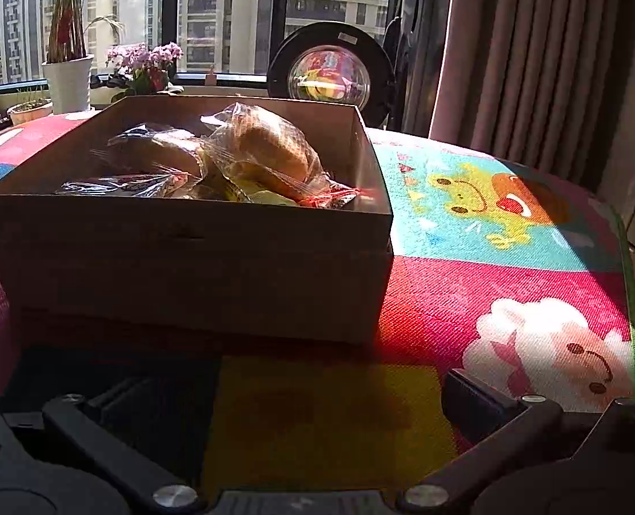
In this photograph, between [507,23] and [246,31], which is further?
[246,31]

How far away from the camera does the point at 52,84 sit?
2027 mm

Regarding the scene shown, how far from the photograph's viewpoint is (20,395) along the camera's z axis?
15.3 centimetres

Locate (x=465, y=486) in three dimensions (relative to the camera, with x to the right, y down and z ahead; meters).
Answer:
(0.024, 0.036, 0.057)

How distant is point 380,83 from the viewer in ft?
4.971

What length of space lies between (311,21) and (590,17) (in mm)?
2038

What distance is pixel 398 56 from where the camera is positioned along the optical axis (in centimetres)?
145.2

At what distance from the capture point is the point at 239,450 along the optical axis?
14.3cm

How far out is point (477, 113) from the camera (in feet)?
2.125

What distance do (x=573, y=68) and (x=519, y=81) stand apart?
101 mm

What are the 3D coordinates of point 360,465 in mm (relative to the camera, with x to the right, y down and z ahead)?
(16, 75, 141)

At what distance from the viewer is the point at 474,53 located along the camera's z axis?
60.7 cm

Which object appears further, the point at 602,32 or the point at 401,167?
the point at 602,32

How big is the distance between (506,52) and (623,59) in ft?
0.742

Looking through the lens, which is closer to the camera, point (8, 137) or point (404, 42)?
point (8, 137)

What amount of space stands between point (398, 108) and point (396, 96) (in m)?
0.074

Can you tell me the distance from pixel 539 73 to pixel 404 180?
0.419 metres

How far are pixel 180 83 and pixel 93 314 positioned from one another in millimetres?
2554

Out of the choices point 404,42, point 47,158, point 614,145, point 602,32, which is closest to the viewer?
point 47,158

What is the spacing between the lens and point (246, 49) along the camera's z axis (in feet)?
7.704

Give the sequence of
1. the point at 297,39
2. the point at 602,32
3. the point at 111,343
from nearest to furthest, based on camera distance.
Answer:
the point at 111,343 → the point at 602,32 → the point at 297,39

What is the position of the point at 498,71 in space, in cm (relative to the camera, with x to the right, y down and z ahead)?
(29.3, -30.2, 59.8)

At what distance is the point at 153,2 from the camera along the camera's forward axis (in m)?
2.176
